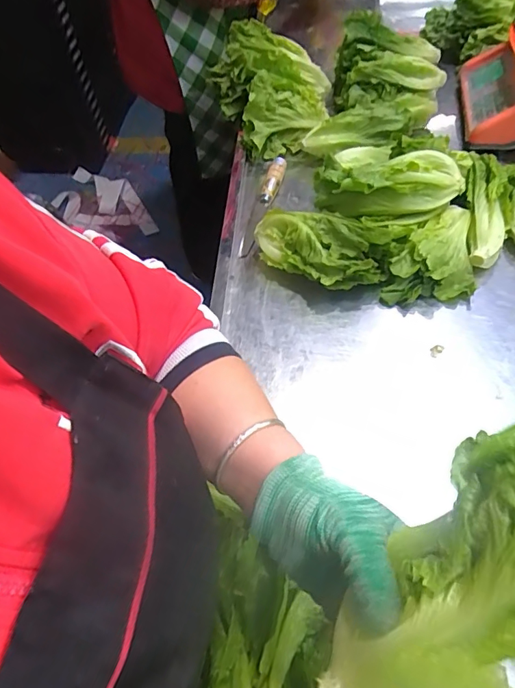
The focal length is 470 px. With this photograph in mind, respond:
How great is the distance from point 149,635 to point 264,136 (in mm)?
736

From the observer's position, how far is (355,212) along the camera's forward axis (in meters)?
0.657

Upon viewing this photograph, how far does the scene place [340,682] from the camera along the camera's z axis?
0.769 feet

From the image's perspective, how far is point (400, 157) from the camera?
647mm

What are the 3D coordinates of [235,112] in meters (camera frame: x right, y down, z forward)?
(-0.038, -0.410, 0.819)

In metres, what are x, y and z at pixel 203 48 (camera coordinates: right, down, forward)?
(-0.114, -0.629, 0.983)

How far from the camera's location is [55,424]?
0.222 meters

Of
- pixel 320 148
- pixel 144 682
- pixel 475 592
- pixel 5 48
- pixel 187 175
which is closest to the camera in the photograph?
pixel 475 592

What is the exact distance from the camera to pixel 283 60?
77.8cm

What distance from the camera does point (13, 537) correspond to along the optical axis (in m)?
0.207

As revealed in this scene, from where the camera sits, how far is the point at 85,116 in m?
1.858

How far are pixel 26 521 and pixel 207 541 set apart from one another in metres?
0.118

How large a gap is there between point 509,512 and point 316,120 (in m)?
0.731

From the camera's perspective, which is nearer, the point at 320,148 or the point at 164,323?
the point at 164,323

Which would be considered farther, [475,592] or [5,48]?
[5,48]

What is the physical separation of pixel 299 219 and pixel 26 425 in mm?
464

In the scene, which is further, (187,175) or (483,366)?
(187,175)

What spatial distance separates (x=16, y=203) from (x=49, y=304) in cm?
5.7

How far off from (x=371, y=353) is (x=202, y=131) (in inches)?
34.14

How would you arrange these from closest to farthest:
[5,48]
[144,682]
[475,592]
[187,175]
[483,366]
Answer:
[475,592], [144,682], [483,366], [187,175], [5,48]

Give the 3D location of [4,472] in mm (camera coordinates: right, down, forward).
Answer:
(-100, 50, 191)

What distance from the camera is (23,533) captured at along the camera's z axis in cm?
21.0

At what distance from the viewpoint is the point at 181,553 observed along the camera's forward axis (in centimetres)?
26.5
